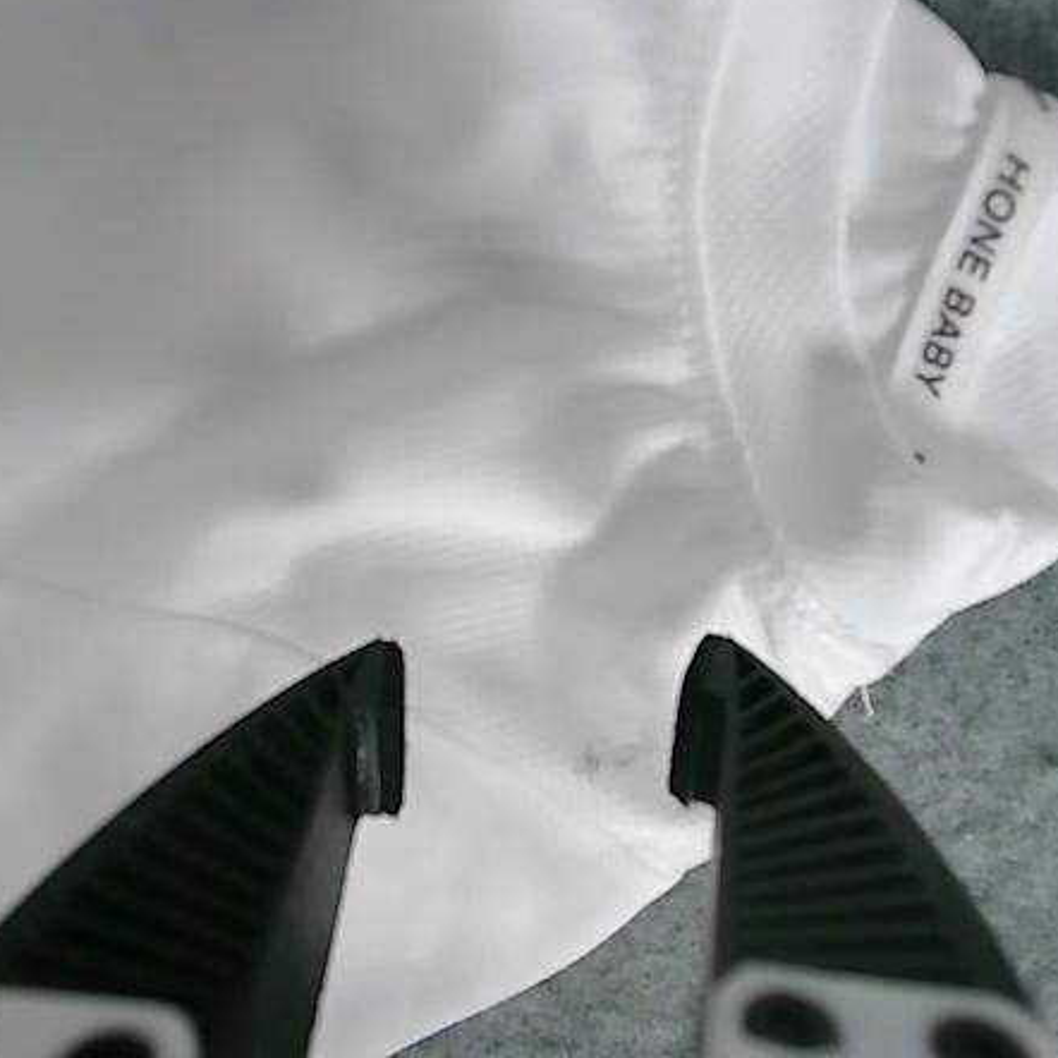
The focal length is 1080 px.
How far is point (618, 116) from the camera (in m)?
0.14
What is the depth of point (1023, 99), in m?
0.14
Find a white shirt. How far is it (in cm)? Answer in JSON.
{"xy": [537, 298], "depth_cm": 15.2}
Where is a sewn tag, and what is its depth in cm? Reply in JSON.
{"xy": [1023, 159], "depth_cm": 14.4}
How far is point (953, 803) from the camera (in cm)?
17.5
